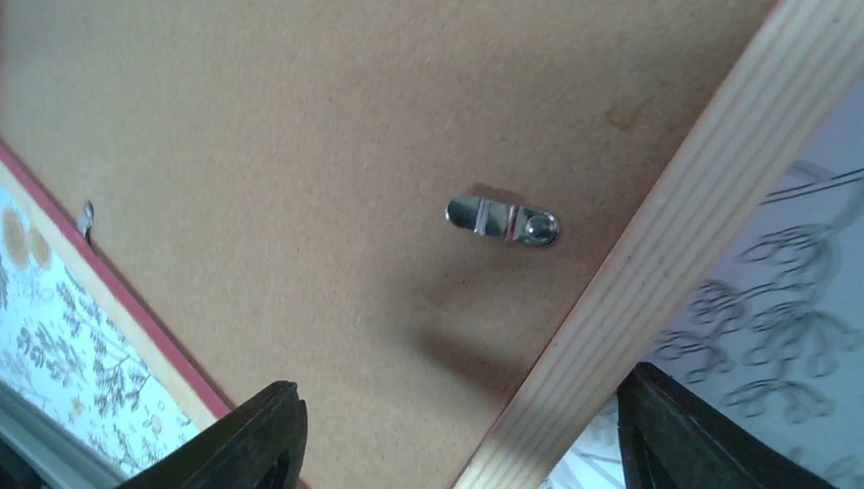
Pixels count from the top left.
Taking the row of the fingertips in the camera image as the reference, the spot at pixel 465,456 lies below it.
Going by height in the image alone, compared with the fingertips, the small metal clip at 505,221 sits higher.
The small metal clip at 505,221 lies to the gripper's right.
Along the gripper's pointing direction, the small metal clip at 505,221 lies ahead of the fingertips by 22 millimetres.
